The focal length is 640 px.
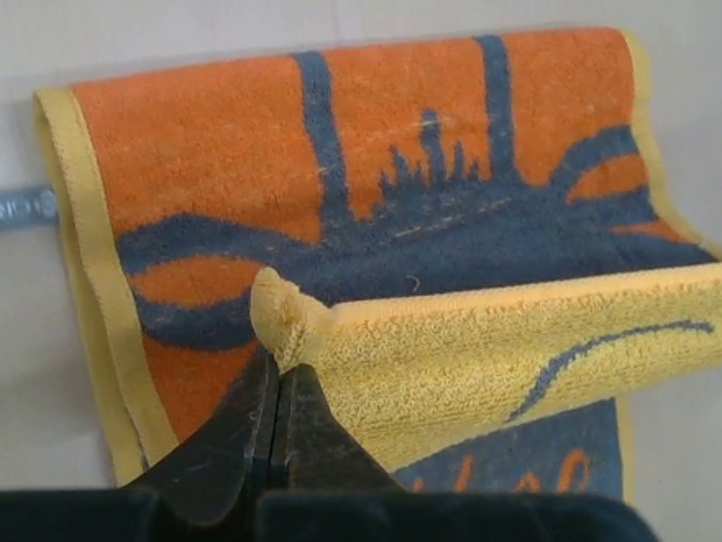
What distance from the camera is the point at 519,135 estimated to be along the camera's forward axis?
0.939ft

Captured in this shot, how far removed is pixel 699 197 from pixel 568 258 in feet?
0.402

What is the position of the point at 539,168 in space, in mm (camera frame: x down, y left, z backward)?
(-45, -78, -295)

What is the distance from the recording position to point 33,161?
0.185 m

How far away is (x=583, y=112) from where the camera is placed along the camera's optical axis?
1.006 feet

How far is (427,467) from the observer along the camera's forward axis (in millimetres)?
268

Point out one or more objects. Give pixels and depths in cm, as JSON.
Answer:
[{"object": "yellow underside", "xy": [550, 335], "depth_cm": 18.1}]

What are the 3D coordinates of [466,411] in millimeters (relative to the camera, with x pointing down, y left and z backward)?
(37, -27, -168)

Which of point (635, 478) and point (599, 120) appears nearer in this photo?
point (599, 120)

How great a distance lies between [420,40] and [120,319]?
15.9 centimetres

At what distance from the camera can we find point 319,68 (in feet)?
0.764

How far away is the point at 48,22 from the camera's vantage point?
0.611ft

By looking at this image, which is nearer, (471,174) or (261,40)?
(261,40)

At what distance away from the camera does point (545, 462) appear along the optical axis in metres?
0.310

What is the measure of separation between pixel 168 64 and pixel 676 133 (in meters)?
0.273

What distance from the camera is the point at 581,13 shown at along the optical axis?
31.2cm

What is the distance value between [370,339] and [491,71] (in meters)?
0.166
